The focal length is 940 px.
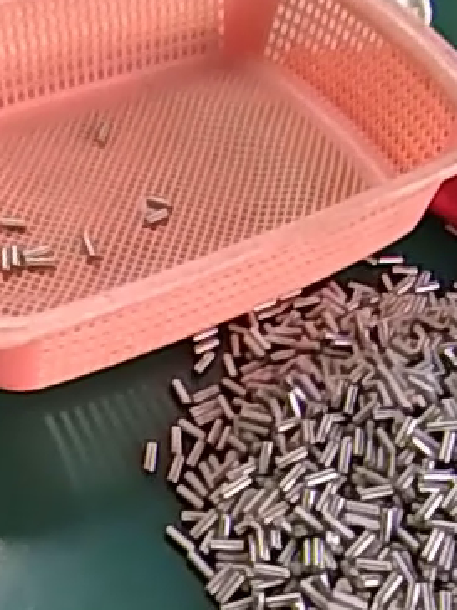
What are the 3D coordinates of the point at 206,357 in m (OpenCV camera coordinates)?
(-0.010, 0.024, 0.423)

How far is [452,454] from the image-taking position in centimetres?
37.0

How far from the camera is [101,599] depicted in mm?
351

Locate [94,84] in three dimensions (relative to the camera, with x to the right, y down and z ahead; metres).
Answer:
(-0.076, -0.124, 0.532)

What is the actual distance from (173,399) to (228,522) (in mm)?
64

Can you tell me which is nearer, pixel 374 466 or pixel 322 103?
pixel 374 466

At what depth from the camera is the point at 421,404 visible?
38.4cm

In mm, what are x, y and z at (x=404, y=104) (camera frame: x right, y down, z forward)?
(91, -104, 493)

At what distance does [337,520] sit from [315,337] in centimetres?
9.8

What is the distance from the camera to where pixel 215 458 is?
1.263ft

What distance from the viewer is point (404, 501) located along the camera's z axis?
36.0 centimetres

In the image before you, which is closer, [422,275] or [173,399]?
[173,399]

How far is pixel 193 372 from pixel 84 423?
5.3cm

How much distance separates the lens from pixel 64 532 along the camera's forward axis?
371 millimetres

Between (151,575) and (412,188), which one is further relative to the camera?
(412,188)

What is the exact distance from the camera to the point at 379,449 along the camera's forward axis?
1.237ft

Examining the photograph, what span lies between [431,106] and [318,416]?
0.597 feet

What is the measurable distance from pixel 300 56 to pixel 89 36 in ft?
0.404

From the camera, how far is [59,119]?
1.690 feet

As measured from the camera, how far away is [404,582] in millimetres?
343

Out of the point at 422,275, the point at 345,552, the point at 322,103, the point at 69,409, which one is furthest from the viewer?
the point at 322,103

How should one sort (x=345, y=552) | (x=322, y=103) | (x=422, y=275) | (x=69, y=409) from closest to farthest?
(x=345, y=552), (x=69, y=409), (x=422, y=275), (x=322, y=103)

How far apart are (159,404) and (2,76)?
20.7 cm
